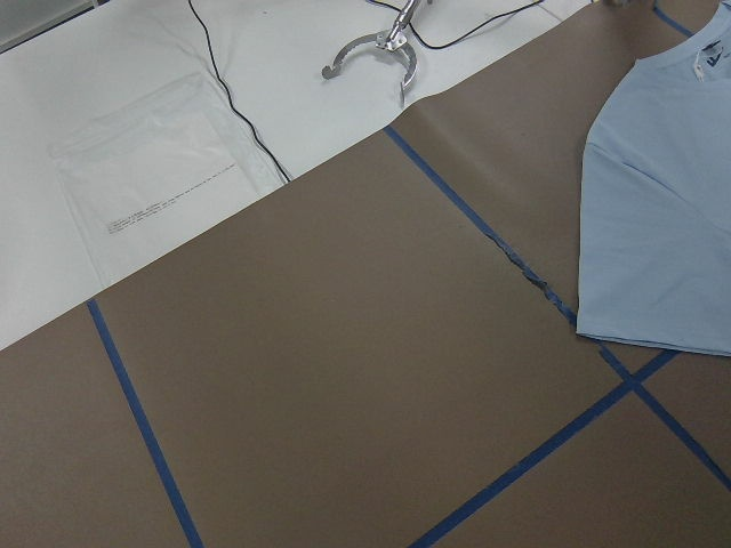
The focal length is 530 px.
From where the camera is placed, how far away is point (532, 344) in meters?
0.513

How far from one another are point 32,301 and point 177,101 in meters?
0.384

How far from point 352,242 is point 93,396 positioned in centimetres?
30.8

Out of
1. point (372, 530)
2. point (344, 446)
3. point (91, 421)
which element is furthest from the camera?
point (91, 421)

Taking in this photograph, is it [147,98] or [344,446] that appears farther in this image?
[147,98]

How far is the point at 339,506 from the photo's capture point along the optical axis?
1.519 ft

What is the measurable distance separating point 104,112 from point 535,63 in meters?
0.677

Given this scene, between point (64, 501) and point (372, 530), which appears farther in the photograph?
point (64, 501)

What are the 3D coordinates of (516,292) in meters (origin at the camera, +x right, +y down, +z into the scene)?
(0.153, 0.016, 0.540)

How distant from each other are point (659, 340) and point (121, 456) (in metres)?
0.520

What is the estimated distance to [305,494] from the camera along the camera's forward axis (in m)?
0.470

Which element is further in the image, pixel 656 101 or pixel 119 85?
pixel 119 85

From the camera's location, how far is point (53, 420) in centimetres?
52.4

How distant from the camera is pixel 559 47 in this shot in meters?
0.694

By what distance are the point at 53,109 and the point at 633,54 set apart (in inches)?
35.18

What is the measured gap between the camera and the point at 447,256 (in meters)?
0.567

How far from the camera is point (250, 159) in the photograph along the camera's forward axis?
79.7 centimetres

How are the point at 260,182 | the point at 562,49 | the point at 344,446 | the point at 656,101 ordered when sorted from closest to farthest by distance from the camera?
the point at 344,446 < the point at 656,101 < the point at 562,49 < the point at 260,182

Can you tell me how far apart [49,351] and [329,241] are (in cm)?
31.8

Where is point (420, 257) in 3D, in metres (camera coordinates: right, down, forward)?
(0.059, -0.021, 0.571)

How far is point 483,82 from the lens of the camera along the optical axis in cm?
67.9

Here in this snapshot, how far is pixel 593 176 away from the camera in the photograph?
1.950ft

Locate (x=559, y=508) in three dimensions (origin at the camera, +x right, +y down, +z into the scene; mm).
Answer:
(162, 194, 445)
